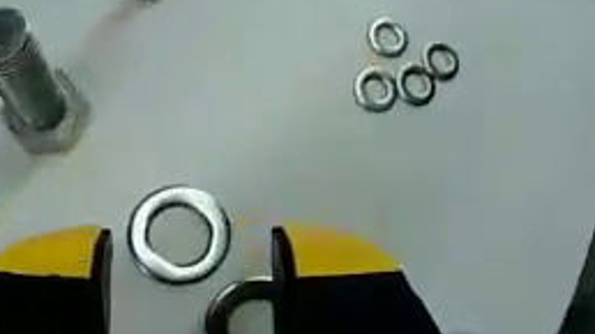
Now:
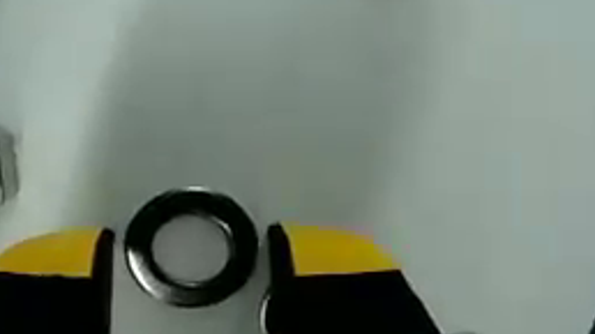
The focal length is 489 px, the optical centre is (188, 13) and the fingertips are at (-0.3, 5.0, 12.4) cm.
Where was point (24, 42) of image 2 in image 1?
[124, 60]
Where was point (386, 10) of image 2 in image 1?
[367, 128]
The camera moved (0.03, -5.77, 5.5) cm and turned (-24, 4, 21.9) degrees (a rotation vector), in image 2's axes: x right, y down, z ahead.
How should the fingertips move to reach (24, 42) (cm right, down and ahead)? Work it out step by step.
Match in image 1: (124, 60)
Lens distortion: small
Without the rotation = (124, 60) rotated by (24, -4, -21.9) degrees = (69, -117)
Parallax in y = -117 − 42 = -159 px
Pixels from centre = -117 − 13 = -130 px
Depth = (focal length × move down − pixels from centre × move ahead) ÷ parallax = (489 × (-5.77) − (-130) × 5.5) ÷ (-159) = (-2821.53 − (-715)) ÷ (-159) = -2106.53 ÷ (-159) = 13.2 cm
Right of the camera ≈ -4.6 cm
Down from the camera ≈ 0.8 cm
From the fingertips = (right, down, depth) − fingertips = (-4.6, 0.8, 13.2) − (-0.3, 5.0, 12.4) = (-4.3, -4.2, 0.8) cm
Would the fingertips close on that exact spot? no
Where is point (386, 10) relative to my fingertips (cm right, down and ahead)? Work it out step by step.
Match in image 1: (367, 128)
Lens distortion: large, but it has little effect on this depth
Without the rotation = (367, 128) rotated by (24, -4, -21.9) degrees = (323, -144)
Parallax in y = -144 − 10 = -154 px
Pixels from centre = -144 − 13 = -157 px
Depth = (focal length × move down − pixels from centre × move ahead) ÷ parallax = (489 × (-5.77) − (-157) × 5.5) ÷ (-154) = (-2821.53 − (-863.5)) ÷ (-154) = -1958.03 ÷ (-154) = 12.7 cm
Right of the camera ≈ 5.5 cm
Down from the camera ≈ -0.1 cm
From the fingertips = (right, down, depth) − fingertips = (5.5, -0.1, 12.7) − (-0.3, 5.0, 12.4) = (5.8, -5.1, 0.3) cm
Would the fingertips close on that exact spot? no
